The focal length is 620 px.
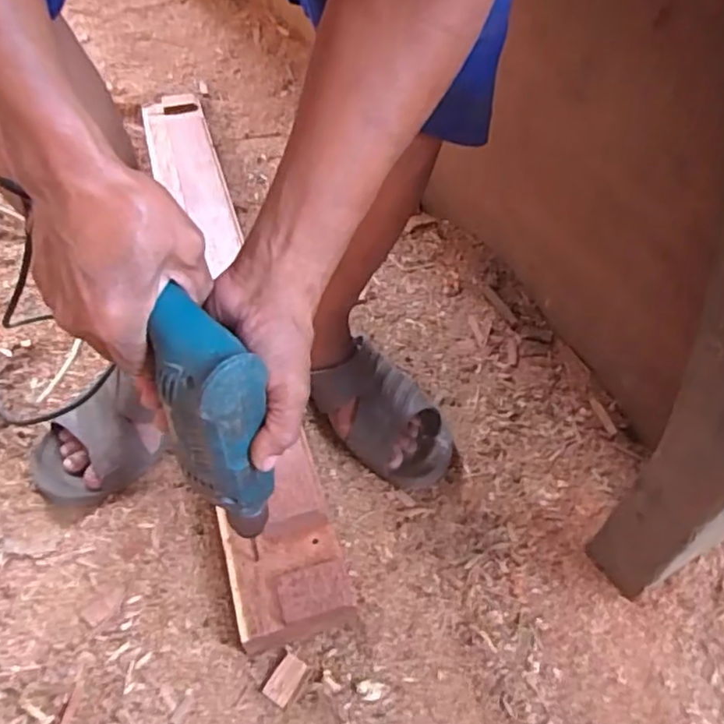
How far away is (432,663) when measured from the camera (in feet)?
1.791

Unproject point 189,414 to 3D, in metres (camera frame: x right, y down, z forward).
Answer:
(-0.102, 0.031, 0.369)

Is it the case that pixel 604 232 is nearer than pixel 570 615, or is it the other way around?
pixel 570 615

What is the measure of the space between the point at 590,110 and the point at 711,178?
0.164m

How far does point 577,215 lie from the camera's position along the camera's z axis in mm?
697

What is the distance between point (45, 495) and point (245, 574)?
0.234m

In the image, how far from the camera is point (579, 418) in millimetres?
722

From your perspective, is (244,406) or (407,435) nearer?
(244,406)

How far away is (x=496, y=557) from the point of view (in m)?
0.607

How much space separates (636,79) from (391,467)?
0.459m

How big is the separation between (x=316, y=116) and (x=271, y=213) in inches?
2.52

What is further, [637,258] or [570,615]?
[637,258]

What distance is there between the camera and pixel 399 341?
2.691 feet

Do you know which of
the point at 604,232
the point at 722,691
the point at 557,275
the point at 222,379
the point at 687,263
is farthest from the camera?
the point at 557,275

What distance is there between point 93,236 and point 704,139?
50.1 centimetres

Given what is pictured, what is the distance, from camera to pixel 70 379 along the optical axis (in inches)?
29.47

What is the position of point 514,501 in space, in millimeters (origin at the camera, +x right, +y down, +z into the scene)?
(162, 147, 656)

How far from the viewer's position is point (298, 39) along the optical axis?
130.9 centimetres

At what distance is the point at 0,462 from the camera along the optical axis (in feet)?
2.148

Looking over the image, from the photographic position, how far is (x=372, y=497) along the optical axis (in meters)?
0.671

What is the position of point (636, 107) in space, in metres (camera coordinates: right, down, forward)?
(0.264, -0.246, 0.598)

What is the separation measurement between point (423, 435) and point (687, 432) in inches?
11.84

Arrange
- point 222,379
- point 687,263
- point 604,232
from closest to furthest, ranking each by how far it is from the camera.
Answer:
point 222,379
point 687,263
point 604,232
